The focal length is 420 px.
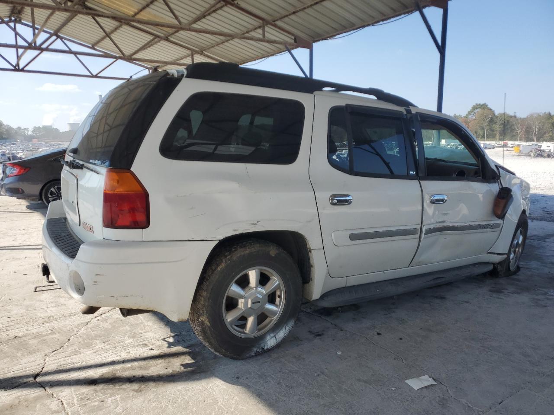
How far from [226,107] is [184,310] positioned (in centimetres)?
127

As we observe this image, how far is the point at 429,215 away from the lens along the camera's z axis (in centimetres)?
356

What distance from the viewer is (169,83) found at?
2.52m

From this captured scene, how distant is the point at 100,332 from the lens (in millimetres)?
3217

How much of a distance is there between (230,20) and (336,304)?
413 inches

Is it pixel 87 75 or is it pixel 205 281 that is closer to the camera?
pixel 205 281

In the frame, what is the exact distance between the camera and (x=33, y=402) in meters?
2.34

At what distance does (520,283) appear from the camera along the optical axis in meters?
4.61

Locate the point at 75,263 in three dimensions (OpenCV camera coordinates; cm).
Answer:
(-116, 32, 243)

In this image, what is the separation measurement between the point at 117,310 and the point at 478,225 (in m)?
3.41

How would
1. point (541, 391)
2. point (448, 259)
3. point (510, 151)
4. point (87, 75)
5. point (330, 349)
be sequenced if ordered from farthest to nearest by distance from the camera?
point (510, 151)
point (87, 75)
point (448, 259)
point (330, 349)
point (541, 391)

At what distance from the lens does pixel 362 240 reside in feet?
10.4

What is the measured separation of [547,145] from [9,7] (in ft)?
121

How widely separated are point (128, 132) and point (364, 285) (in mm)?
2098

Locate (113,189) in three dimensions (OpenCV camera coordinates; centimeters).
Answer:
(-91, -10, 235)

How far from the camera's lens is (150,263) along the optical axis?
2.37m

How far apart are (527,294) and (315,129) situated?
2.97 m

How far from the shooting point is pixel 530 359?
116 inches

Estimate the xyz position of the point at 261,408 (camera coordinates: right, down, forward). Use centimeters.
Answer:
(-8, 111, 234)

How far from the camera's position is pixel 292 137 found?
289 centimetres

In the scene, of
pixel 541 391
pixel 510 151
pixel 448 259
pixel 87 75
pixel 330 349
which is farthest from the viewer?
pixel 510 151

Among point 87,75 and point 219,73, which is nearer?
point 219,73
